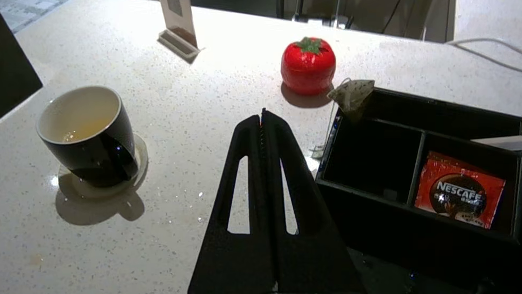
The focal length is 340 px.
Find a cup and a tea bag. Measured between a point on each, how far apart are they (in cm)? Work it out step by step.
Cup: pixel (91, 143), depth: about 33.5 cm
Tea bag: pixel (353, 94), depth: about 31.9 cm
Offset in the image plane: about 25.7 cm
Depth offset = 33.5 - 31.9 = 1.6 cm
Straight-line distance = sqrt(offset in the image plane^2 + depth offset^2) = sqrt(25.7^2 + 1.6^2) = 25.7 cm
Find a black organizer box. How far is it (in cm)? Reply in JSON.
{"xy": [414, 228], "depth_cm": 28.5}
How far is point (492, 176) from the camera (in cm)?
30.0
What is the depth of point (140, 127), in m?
0.474
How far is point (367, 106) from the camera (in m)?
0.331
